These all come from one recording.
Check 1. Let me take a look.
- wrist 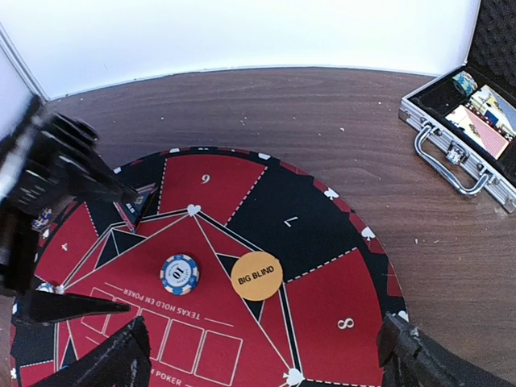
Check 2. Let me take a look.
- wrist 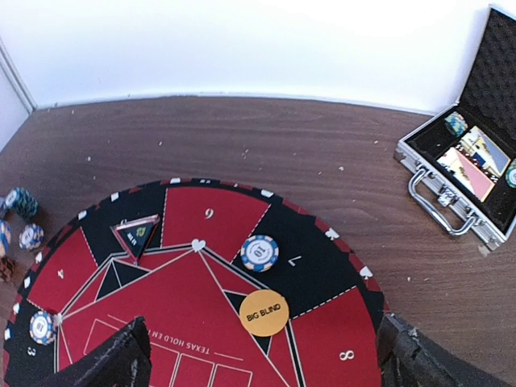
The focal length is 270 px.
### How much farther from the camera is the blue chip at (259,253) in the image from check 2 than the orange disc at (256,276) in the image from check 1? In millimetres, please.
38 millimetres

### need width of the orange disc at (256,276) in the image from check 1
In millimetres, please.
approx. 49 millimetres

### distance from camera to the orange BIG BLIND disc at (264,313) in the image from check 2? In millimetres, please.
approx. 251 millimetres

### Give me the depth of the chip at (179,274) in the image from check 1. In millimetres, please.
approx. 251 millimetres

